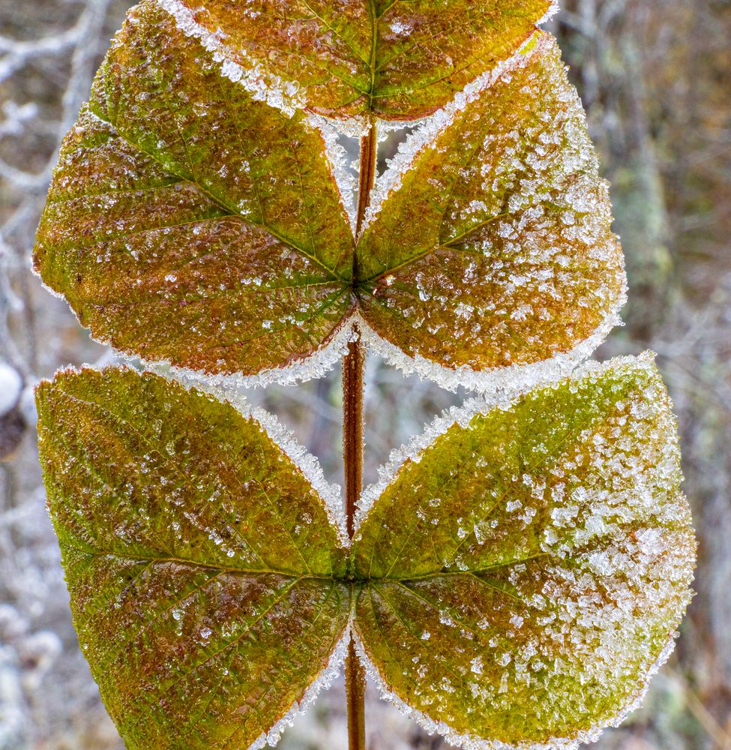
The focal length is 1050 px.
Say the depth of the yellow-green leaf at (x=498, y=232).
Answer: 109 mm or so.
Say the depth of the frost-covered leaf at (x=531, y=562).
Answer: 111 mm or so.
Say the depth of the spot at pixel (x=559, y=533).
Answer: 110 mm or so.
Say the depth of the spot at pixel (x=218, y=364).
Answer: 110 mm or so.
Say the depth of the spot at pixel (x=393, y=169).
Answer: 111 mm or so.
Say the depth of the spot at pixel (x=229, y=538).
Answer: 113 mm or so.
